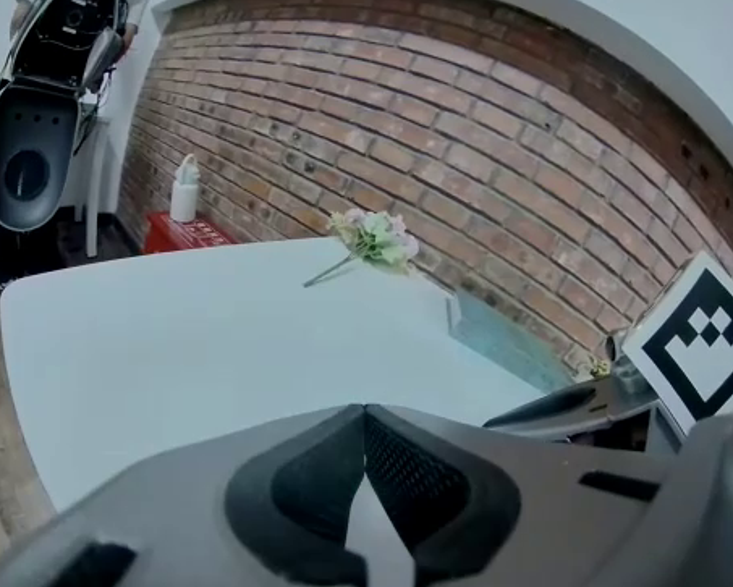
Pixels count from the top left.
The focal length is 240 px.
Q: how far apart point 449,332 and point 275,324
[1] 25.2 cm
[2] 13.0 cm
[3] 48.6 cm
A: 1
Q: Is point 368,506 more distant from the camera than 6 cm?
[1] No
[2] Yes
A: 2
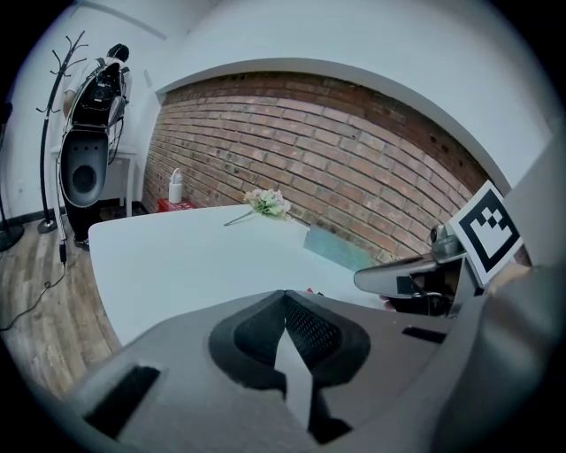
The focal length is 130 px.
Q: how far apart point 301,196 and point 301,106
[1] 43.9 cm
[2] 73.0 cm
A: 1
Q: Is point 234,120 more distant from the camera than 200 cm?
[1] Yes
[2] No
A: 2
